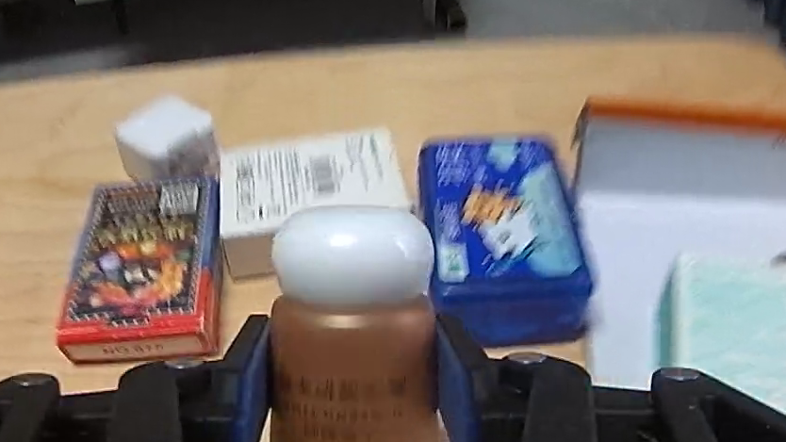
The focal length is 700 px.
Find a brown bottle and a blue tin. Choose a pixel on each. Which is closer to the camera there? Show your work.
Brown bottle: at (353, 368), depth: about 11.6 cm
Blue tin: at (500, 236), depth: about 24.8 cm
Compare the depths: 11.6 < 24.8
Answer: brown bottle
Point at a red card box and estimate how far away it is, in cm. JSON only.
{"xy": [147, 270], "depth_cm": 26.3}
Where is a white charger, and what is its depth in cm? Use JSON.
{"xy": [164, 134], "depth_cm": 32.4}
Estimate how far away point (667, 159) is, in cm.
28.5
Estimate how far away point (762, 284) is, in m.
0.21
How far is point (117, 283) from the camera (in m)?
0.26
